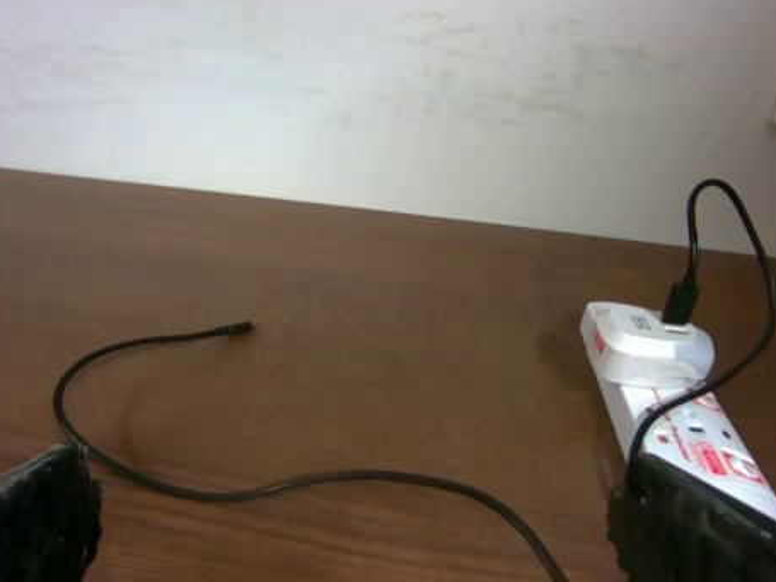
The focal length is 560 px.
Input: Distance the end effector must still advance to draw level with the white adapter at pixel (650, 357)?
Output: about 213 mm
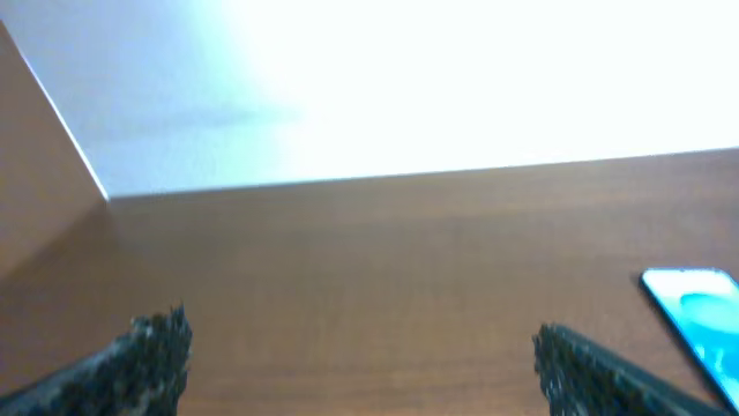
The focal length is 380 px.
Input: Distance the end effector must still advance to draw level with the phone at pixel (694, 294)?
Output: about 205 mm
